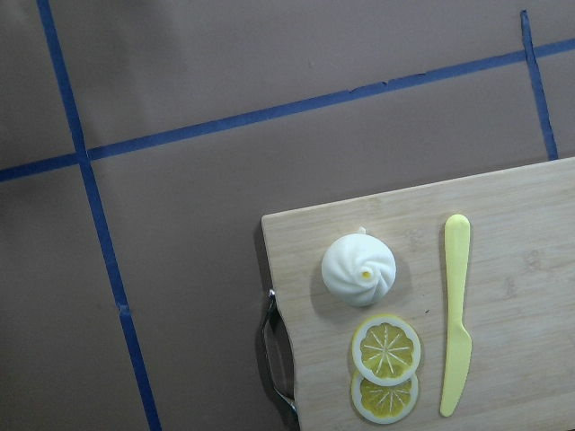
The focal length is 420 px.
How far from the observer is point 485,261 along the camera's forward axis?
0.362 m

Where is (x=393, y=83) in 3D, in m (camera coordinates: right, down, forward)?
(0.093, -0.119, 0.368)

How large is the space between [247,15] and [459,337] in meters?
0.332

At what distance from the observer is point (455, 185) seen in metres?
0.358

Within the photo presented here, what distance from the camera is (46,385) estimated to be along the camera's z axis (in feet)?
1.165

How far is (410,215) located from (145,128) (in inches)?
9.34

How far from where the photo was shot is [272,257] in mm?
352

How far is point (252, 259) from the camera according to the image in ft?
1.193

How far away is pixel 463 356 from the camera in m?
0.362

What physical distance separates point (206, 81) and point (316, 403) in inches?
11.53

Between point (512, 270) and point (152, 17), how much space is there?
38.0 centimetres

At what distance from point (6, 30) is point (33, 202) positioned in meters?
0.147

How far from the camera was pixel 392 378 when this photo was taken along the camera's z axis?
352 mm

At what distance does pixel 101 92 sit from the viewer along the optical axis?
1.163 ft

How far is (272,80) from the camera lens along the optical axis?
0.362 m

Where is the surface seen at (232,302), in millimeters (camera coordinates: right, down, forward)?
(-48, 73, 363)

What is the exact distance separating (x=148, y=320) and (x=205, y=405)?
0.089 m

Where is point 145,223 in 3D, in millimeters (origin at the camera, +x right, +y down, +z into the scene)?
(-122, 4, 358)
